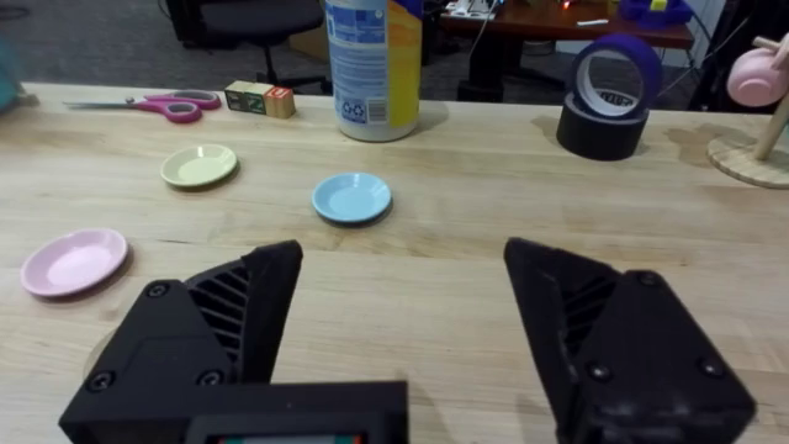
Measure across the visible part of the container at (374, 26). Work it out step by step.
Real span ~ 10.0 cm
Edge pixels: (332, 70), (419, 70)
Span in the image = 419 - 332 = 87 px
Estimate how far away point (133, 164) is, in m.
0.512
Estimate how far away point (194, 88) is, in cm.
263.3
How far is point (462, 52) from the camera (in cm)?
316.5
